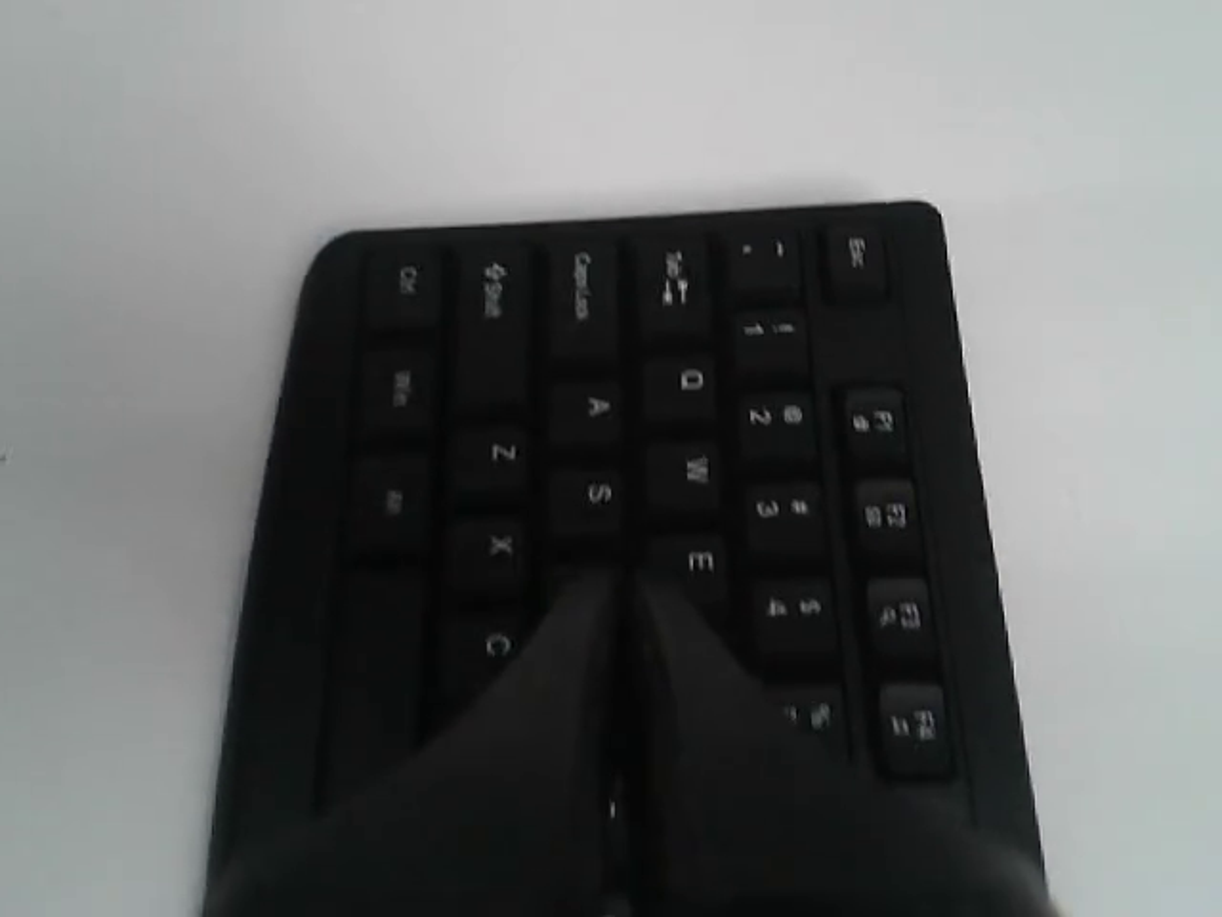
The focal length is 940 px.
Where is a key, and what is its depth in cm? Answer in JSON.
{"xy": [388, 511], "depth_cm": 18.2}
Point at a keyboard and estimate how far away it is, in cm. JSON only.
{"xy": [715, 402], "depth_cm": 18.6}
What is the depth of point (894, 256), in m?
0.20
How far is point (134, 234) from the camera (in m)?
0.23
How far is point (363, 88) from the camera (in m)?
0.24
